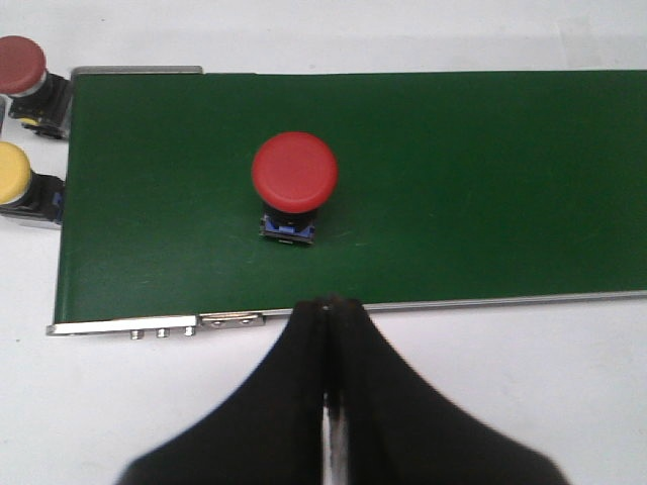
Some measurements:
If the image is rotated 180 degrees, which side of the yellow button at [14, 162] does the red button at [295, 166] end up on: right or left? left
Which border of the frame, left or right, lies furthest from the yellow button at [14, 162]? right
